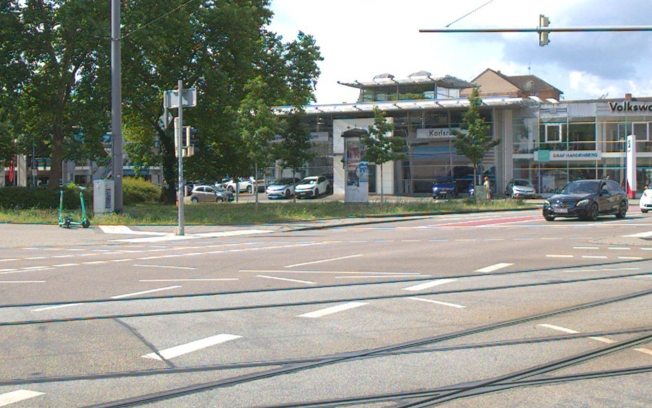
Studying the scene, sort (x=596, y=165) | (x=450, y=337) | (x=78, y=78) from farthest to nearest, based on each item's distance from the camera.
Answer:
(x=596, y=165)
(x=78, y=78)
(x=450, y=337)

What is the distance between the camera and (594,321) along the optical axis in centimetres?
989

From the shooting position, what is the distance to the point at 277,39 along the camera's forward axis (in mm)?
54207

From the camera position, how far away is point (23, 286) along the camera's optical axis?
13073mm

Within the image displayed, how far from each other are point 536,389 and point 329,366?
1694 mm

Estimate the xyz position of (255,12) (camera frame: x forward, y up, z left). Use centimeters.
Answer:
(4881, 996, 382)

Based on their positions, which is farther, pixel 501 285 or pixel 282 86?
pixel 282 86

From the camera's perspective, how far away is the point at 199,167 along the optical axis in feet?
176

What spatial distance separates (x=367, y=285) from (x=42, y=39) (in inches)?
1324

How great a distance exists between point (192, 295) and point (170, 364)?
460cm

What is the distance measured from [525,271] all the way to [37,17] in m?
34.7

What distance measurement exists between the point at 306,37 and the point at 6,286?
1759 inches

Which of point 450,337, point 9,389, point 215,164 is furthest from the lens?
point 215,164

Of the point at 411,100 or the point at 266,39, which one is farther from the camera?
the point at 411,100

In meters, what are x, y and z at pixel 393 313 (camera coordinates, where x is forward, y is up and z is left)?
(10.39, -1.19, -0.76)

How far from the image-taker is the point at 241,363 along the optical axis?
7.56 meters

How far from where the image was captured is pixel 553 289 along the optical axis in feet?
41.6

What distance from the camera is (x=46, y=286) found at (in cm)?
1302

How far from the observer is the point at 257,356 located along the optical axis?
7.88m

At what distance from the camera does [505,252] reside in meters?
18.7

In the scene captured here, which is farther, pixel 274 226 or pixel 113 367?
pixel 274 226

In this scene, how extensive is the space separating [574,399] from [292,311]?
4665 millimetres

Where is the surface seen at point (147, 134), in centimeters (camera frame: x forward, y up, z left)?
(5760, 425, 1155)
